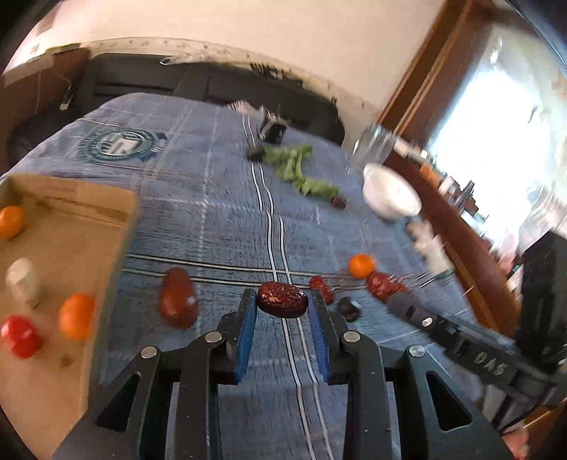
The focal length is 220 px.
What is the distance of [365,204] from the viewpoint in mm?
405

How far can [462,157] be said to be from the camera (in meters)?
0.896

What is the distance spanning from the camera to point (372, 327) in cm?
20.8

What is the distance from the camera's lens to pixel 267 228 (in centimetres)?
23.7

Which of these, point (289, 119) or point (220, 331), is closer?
point (220, 331)

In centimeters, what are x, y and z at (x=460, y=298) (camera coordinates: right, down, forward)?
(36.6, 12.4, 32.5)

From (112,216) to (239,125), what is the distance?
1.301 ft

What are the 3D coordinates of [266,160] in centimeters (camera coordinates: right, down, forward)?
(-2.8, -13.6, 36.4)

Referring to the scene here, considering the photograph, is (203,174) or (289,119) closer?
(203,174)

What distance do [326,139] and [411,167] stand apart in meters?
0.576

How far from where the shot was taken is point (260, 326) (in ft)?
0.543

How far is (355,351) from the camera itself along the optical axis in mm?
69

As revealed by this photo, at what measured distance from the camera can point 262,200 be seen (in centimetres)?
27.7

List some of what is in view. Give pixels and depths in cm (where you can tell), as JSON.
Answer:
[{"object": "dark red date", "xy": [281, 299], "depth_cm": 11.2}, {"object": "big red date", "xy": [177, 298], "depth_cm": 12.9}, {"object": "dark round fruit", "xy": [348, 308], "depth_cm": 19.4}, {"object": "smaller date", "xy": [321, 288]}, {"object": "cardboard box", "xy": [63, 269]}, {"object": "red fruit", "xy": [20, 336]}]

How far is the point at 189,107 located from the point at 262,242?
1.498 ft

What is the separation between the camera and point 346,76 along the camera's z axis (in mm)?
1177

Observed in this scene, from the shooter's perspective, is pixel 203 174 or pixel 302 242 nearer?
pixel 302 242

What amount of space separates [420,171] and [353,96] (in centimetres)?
87.1
